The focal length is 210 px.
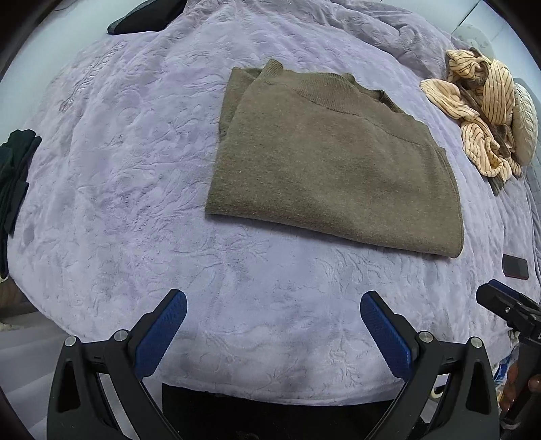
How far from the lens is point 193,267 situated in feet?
0.644

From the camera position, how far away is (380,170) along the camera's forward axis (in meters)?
0.239

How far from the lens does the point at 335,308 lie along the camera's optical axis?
20.8 cm

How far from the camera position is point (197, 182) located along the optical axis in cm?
21.7

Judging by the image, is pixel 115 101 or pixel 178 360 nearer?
pixel 178 360

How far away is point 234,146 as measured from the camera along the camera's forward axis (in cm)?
19.7

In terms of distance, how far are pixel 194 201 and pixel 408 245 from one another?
10.54 inches

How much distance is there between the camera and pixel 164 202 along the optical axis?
206mm

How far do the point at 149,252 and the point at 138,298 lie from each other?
0.166 feet

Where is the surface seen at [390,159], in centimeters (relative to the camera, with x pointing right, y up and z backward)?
(17.0, 10.2, -25.0)

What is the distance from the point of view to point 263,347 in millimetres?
185

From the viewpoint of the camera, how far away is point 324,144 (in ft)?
0.768

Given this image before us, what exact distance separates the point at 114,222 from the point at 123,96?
21.5 cm

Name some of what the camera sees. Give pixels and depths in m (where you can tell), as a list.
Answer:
- pillow (524, 129)
- lavender bed cover (118, 169): 0.204 m
- olive-brown sweater (331, 169): 0.227 m
- dark phone (515, 266)

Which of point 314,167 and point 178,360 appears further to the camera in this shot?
point 314,167

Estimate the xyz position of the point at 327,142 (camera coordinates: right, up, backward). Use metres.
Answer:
(0.069, 0.110, -0.236)

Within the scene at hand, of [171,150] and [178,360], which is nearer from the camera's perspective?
[178,360]
